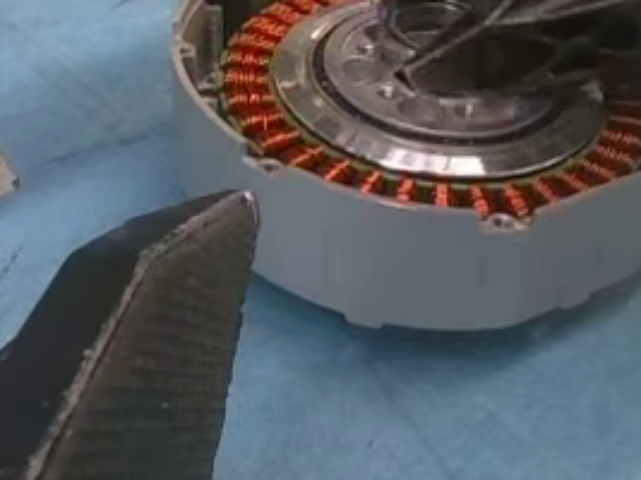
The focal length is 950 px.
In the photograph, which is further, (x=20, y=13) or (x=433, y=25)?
(x=20, y=13)

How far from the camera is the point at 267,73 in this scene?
0.544 feet

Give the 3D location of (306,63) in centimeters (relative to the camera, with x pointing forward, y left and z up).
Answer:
(16.7, 0.2, 3.1)

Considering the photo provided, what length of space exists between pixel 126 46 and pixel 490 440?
0.135 meters

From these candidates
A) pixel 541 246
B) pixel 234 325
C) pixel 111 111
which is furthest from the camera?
pixel 111 111

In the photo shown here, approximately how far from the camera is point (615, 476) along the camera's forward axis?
14.8 cm

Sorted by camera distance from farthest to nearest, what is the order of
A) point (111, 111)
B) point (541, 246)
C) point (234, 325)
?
point (111, 111)
point (541, 246)
point (234, 325)

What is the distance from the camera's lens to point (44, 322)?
76 millimetres

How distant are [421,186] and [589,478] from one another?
53 mm

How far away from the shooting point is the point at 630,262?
161 millimetres

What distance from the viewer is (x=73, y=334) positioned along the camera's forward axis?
7.3 cm

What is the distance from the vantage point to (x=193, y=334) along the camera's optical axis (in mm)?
89

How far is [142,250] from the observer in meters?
0.082

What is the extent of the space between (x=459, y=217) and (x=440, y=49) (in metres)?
0.034

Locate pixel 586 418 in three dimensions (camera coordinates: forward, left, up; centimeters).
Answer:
(15.6, -4.4, -3.0)

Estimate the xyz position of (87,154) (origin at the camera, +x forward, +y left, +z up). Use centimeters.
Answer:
(20.4, 4.7, 1.8)

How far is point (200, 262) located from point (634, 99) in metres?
0.104

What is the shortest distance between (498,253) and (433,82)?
0.034 metres

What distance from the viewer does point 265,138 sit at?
0.154m

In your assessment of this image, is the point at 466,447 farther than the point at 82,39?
No

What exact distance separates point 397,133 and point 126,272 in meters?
0.083

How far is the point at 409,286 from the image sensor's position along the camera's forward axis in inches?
5.89

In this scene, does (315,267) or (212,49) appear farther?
(212,49)
